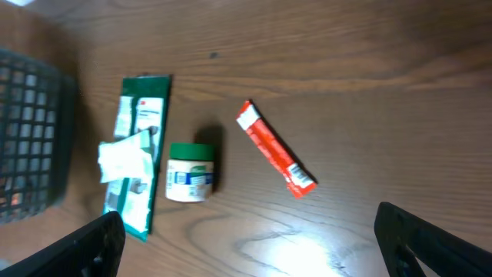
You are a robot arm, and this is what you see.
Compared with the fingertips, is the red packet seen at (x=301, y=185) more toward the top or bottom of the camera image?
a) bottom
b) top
b
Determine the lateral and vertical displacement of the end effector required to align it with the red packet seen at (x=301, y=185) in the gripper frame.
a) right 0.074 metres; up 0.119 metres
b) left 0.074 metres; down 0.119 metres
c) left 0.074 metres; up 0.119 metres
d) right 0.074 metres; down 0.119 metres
d
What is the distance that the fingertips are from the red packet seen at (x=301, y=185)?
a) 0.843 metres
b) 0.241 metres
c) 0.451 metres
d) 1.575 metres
b
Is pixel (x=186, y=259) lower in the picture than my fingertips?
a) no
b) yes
b
